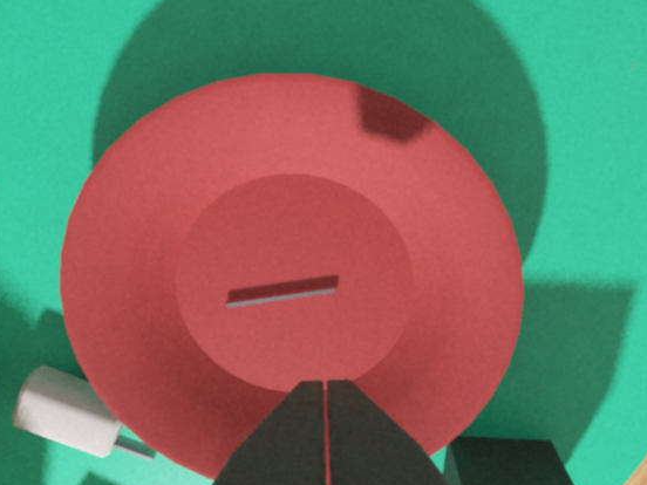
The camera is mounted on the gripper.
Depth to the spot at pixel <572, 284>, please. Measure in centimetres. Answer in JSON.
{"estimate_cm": 21}
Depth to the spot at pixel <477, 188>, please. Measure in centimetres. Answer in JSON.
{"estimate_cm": 18}
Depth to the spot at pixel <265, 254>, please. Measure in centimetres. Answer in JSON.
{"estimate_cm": 21}
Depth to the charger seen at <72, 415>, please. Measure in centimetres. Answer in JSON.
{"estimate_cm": 22}
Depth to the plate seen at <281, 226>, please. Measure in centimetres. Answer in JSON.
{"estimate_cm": 20}
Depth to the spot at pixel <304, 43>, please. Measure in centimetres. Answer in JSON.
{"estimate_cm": 19}
